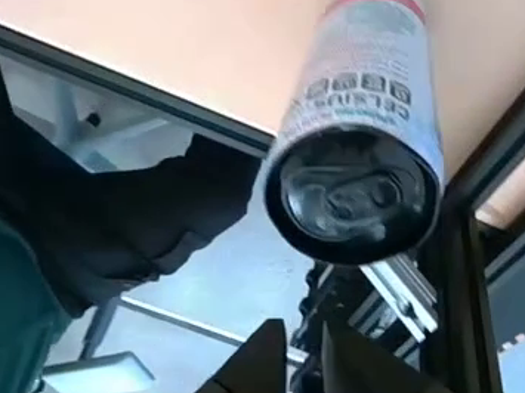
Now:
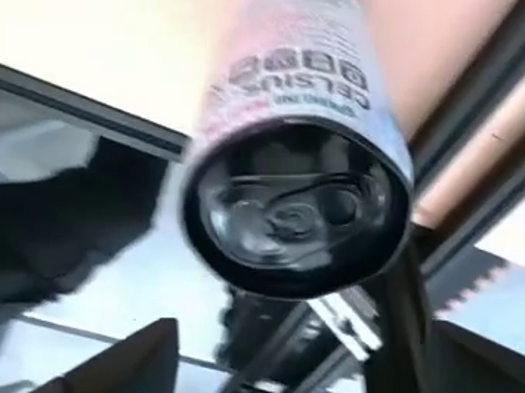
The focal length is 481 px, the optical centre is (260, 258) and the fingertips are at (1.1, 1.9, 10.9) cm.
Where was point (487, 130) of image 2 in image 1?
out of view
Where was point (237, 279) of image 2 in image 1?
[306, 249]
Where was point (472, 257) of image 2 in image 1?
out of view
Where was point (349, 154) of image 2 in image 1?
[391, 154]
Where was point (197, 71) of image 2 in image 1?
[286, 81]
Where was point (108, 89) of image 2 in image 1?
[209, 95]
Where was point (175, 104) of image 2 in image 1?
[265, 108]
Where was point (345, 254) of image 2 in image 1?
[388, 232]
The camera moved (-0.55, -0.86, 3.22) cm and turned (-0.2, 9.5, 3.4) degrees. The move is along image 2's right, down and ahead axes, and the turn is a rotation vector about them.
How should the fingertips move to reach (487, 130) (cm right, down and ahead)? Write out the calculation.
Same point in image 1: out of view, so can't triangulate
Depth by eye ≈ 24.4 cm
Right of the camera = (x - centre x) · depth / focal length = (487 - 260) · 24.4 / 481 = 11.5 cm
Down from the camera = (y - centre y) · depth / focal length = (130 - 258) · 24.4 / 481 = -6.5 cm
Offset = (right, down, depth) - fingertips = (11.5, -6.5, 24.4) - (1.1, 1.9, 10.9) = (10.4, -8.4, 13.5) cm
Between the fingers? no
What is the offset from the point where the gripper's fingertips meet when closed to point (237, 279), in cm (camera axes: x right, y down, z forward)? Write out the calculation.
Same point in image 1: (306, 249)
Lens distortion: small
Corrected for the turn = (306, 249) rotated by (0.2, -9.5, -3.4) degrees = (225, 247)
Parallax in y = 247 - 279 = -32 px
Pixels from centre = 247 - 258 = -11 px
Depth = (focal length · move down - pixels from centre · move ahead) / parallax = (481 · (-0.86) - (-11) · 3.22) / (-32) = (-413.66 - (-35.42)) / (-32) = -378.24 / (-32) = 11.8 cm
Right of the camera = (x - centre x) · depth / focal length = (237 - 260) · 11.8 / 481 = -0.6 cm
Down from the camera = (y - centre y) · depth / focal length = (279 - 258) · 11.8 / 481 = 0.5 cm
Offset = (right, down, depth) - fingertips = (-0.6, 0.5, 11.8) - (1.1, 1.9, 10.9) = (-1.7, -1.4, 0.9) cm
Between the fingers? maybe
